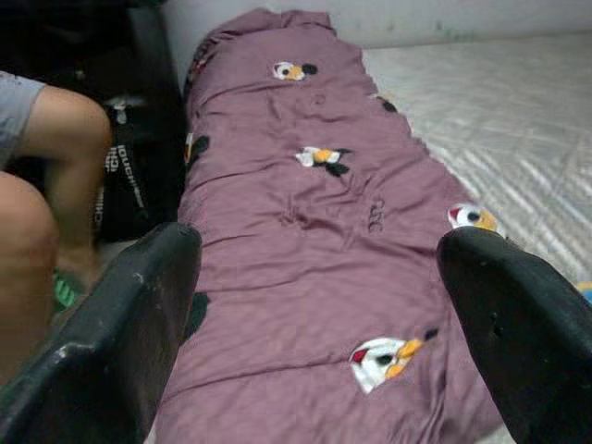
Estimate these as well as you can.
Q1. How far off is the spot at column 151, row 264 from the dark bag at column 124, row 179?
A1. roughly 1.040 m

Q2. How far from the spot at column 141, row 171 is the spot at column 356, row 85?
A2. roughly 0.624 m

Q3. Which is nearer to the camera, would you say: the dark bag at column 124, row 179 or the spot at column 327, row 152?
A3. the spot at column 327, row 152

Q4. Which is nearer to the camera, would you say: the spot at column 470, row 275 or the spot at column 356, row 85?
A4. the spot at column 470, row 275

Q5. From the camera's point of view, which is nearer: the spot at column 151, row 264 or the spot at column 270, row 178?
A5. the spot at column 151, row 264

Q6. Could you estimate how far the spot at column 141, row 171 is from the camera?
A6. roughly 1.036 m

